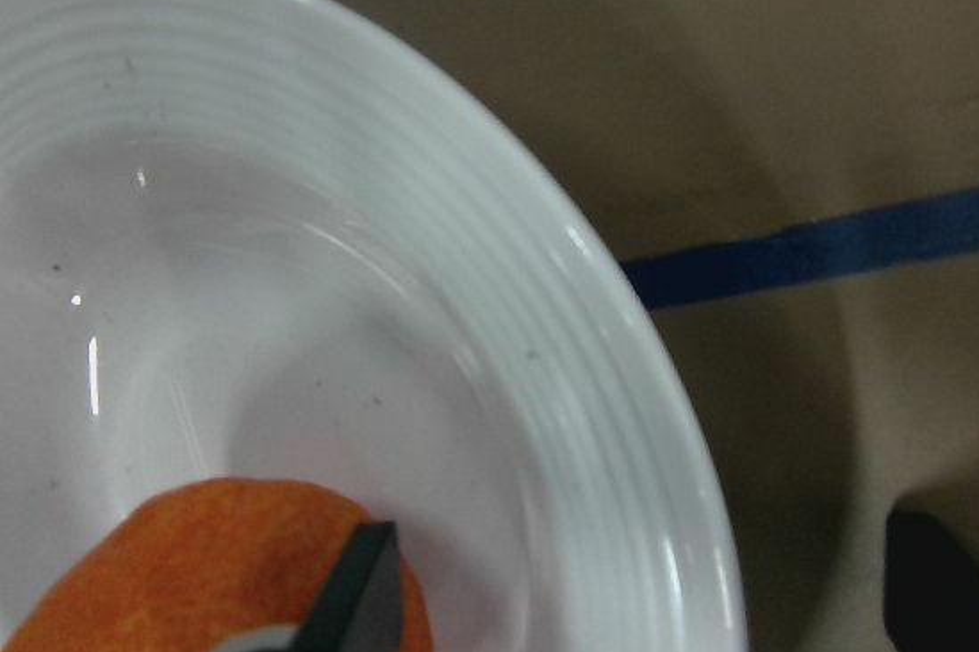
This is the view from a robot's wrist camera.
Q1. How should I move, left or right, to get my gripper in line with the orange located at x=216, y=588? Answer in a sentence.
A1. The side of the gripper that the orange located at x=216, y=588 is on is the left.

